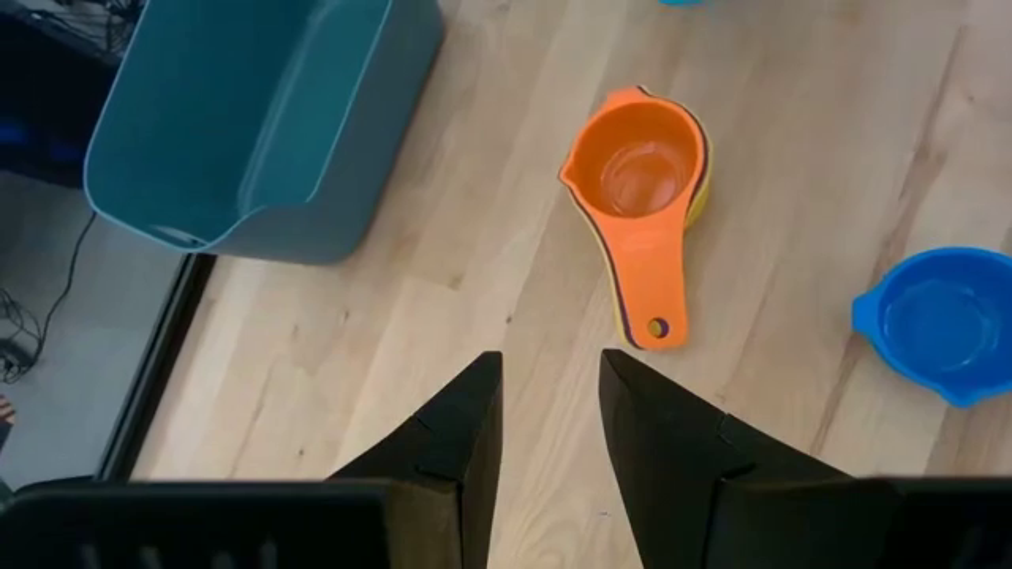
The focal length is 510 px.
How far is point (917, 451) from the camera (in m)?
0.247
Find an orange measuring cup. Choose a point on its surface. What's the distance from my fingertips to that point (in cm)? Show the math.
Where the fingertips would meet: at (557, 379), depth: about 11.0 cm
Orange measuring cup: at (634, 174), depth: about 30.9 cm
Ahead = object depth - fingertip depth = 30.9 - 11.0 = 19.9 cm
Right of the fingertips: about 6.5 cm
Down from the fingertips: about -8.9 cm
Distance = sqrt(ahead^2 + right^2 + down^2) = sqrt(19.9^2 + 6.5^2 + (-8.9)^2) = 22.7 cm
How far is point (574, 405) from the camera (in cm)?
31.7
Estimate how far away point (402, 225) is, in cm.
39.5
